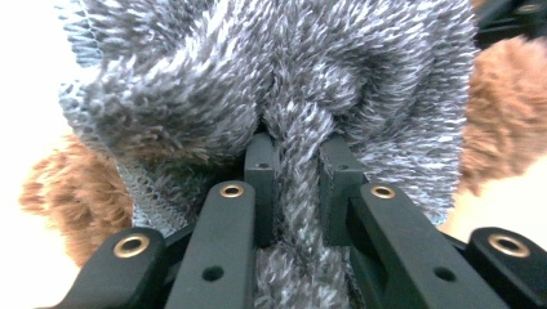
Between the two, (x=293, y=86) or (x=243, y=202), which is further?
(x=293, y=86)

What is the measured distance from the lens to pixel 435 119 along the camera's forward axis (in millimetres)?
103

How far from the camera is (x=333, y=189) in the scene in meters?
0.08

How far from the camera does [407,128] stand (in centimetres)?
11.0

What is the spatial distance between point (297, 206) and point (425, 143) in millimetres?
57

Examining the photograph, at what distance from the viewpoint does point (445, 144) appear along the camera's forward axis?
0.345 ft

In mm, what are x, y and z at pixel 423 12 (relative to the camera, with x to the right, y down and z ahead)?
(46, -44, 86)

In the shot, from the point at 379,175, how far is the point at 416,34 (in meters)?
0.05

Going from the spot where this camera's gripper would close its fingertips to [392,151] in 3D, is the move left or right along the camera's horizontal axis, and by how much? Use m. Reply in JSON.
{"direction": "right", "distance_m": 0.039}

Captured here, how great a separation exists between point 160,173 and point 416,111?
0.10m

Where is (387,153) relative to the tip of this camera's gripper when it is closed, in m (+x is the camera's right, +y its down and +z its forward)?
(0.037, -0.002, 0.003)

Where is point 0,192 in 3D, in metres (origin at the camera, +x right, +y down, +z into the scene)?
(-0.180, 0.025, 0.183)

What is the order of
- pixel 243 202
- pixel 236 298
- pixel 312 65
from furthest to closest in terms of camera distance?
pixel 312 65 > pixel 243 202 > pixel 236 298

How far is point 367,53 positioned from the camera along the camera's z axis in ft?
0.29

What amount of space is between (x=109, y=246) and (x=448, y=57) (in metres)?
0.11

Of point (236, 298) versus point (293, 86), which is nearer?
point (236, 298)

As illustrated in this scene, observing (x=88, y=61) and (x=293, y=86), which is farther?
(x=293, y=86)

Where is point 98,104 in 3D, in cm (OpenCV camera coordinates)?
(-4.5, -1.3, 7.2)

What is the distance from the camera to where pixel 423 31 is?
0.09 m

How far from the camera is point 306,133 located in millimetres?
99

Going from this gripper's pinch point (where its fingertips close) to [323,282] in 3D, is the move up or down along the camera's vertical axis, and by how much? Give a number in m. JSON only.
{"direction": "down", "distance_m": 0.038}

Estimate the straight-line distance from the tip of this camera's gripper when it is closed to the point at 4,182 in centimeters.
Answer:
20.6

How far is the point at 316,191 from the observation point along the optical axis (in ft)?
0.31

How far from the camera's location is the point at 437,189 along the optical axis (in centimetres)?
10.8

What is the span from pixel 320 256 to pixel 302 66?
0.06 m

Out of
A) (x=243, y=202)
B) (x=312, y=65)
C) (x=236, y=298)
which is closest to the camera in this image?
(x=236, y=298)

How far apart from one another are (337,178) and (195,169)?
0.05 m
